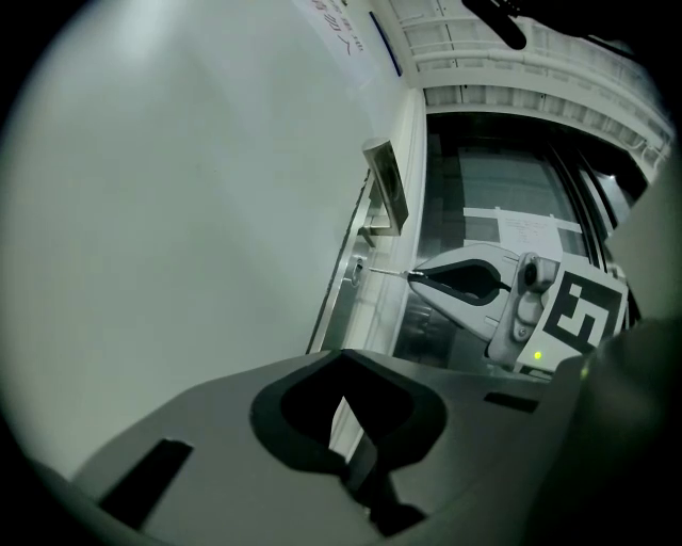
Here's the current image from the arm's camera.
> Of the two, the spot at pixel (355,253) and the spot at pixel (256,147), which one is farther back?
Probably the spot at pixel (355,253).
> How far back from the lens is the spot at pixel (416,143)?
It's about 0.382 m away.
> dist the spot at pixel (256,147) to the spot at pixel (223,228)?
They're about 0.066 m apart.
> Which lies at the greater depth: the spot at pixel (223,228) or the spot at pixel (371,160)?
The spot at pixel (371,160).
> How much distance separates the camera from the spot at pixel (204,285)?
The spot at pixel (204,285) sits about 0.084 m away.
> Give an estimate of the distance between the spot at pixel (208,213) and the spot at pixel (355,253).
It comes to 0.168 m.
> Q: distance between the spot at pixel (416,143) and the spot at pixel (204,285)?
It's about 0.590 m.
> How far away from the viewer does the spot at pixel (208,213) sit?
The camera is 0.080 m from the spot at pixel (208,213).
